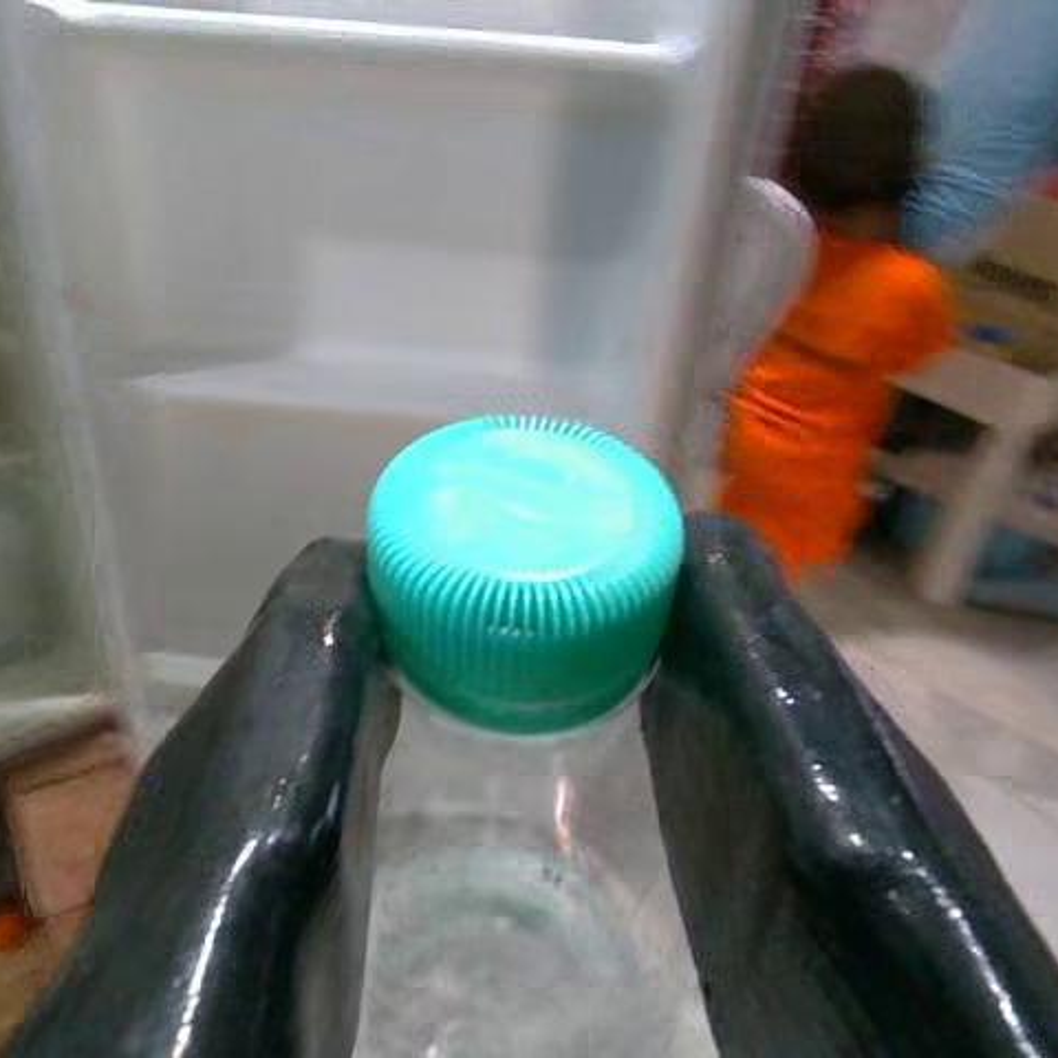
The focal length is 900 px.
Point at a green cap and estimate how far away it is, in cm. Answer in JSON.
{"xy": [523, 534], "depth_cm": 8.0}
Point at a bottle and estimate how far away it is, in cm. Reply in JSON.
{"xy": [558, 594], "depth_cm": 7.7}
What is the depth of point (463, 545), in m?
0.08
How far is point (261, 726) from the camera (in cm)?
6.5
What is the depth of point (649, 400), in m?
0.52
